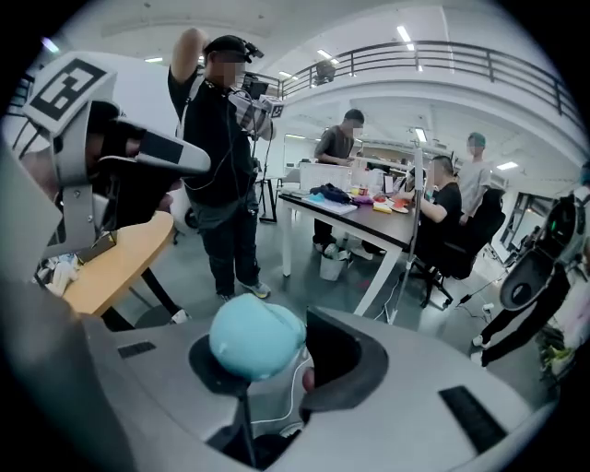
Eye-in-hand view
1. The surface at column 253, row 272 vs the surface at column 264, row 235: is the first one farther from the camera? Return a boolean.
False
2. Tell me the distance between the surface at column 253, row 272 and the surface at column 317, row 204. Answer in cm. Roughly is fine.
71 centimeters
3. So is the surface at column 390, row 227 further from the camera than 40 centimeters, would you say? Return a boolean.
True
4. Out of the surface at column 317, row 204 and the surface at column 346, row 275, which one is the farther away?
The surface at column 346, row 275
